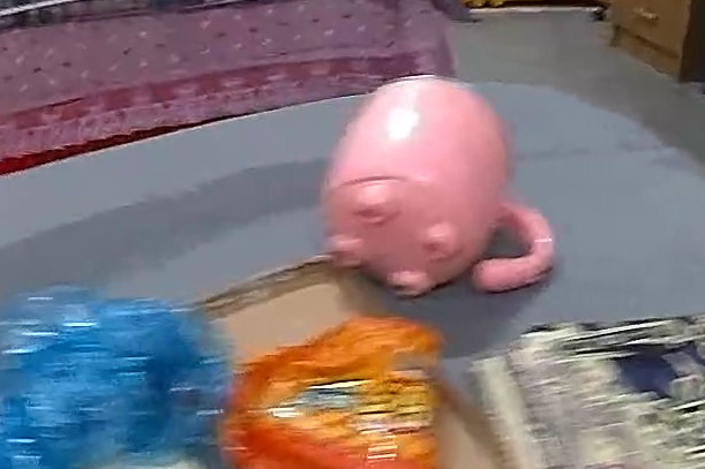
Prompt: Seen from the camera, in which direction would pushing the blurred blue shiny wrapper at (92, 396) sideways never bring it nearer to the pink pig-faced mug: left or right?
1) left 2) right
Response: 1)

Prompt: If a pointer landed on the blurred blue shiny wrapper at (92, 396) when it was meant for the pink pig-faced mug, which direction would correct it, right or left?
1) left 2) right
Response: 2)

Prompt: Does moving the printed booklet leftward, as the camera sees it, eat into the gap between it and the orange snack wrapper at (346, 425)?
1) no 2) yes
Response: 2)

Prompt: If the printed booklet were pushed directly away from the orange snack wrapper at (346, 425), would it move to the left or right in the image?
1) right 2) left
Response: 1)

Prompt: If depth keying removed only the more distant of the pink pig-faced mug and the blurred blue shiny wrapper at (92, 396), would the blurred blue shiny wrapper at (92, 396) stay in the picture?
1) yes 2) no
Response: 1)

Prompt: If the gripper traveled in a straight line from the camera to each object, which trip would be shorter, the pink pig-faced mug or the blurred blue shiny wrapper at (92, 396)?
1) the pink pig-faced mug 2) the blurred blue shiny wrapper
Response: 2)

